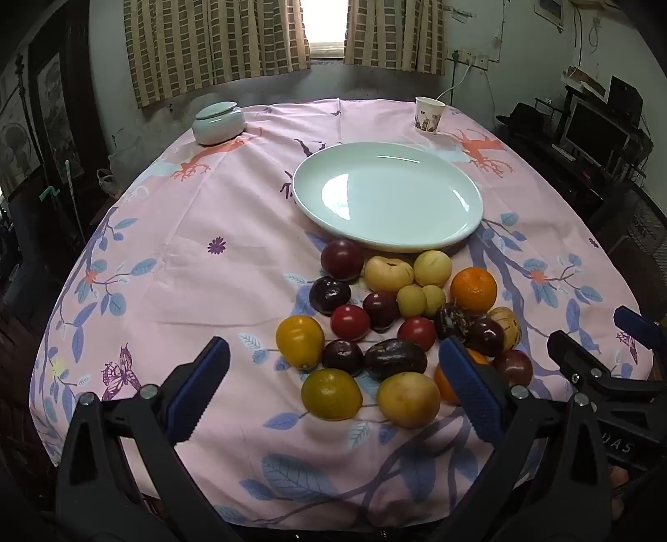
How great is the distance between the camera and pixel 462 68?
90.0 centimetres

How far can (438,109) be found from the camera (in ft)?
1.530

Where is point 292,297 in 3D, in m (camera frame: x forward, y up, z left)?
(0.240, -0.031, 0.038)

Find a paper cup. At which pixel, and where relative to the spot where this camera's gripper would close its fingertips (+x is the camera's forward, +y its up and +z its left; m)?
(430, 115), offset (0.351, 0.373, -0.220)

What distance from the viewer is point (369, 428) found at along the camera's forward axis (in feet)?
0.485

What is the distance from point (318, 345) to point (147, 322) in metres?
0.189

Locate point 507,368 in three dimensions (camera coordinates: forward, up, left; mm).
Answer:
(152, -80, -134)

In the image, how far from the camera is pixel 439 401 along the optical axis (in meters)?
0.141

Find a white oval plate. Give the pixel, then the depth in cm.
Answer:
[457,236], 24.4 cm

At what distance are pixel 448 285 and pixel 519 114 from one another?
4.350 feet

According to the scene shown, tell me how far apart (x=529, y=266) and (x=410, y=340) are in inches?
8.20

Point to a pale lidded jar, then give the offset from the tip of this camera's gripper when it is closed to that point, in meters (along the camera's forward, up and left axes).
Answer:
(219, 123), offset (0.364, 0.366, 0.267)

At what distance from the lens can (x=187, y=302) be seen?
23.7cm

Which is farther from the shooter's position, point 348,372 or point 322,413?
point 348,372

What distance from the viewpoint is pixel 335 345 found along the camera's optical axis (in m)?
0.185

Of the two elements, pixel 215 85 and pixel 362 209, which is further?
pixel 215 85

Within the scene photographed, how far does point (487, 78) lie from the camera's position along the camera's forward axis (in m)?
0.918

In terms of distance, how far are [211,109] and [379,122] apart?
41.8 centimetres

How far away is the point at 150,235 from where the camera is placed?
308 millimetres
